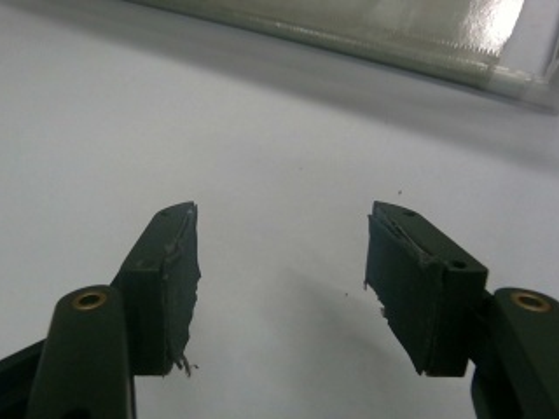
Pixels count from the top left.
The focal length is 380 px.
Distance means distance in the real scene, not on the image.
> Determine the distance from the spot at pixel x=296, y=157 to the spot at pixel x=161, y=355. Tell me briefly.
About 11.5 centimetres, straight-line.
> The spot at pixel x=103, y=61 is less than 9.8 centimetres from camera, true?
no
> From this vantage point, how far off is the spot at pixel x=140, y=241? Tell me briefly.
Estimated at 7.8 centimetres.
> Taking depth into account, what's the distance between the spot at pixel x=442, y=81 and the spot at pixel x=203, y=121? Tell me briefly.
12.2 centimetres
